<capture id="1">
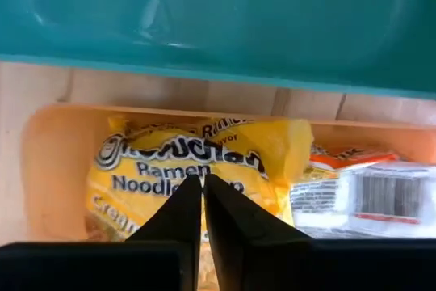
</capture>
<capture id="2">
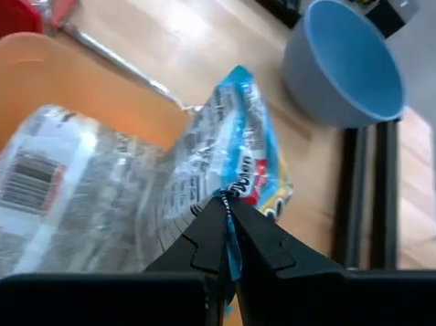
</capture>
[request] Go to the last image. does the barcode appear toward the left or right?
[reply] left
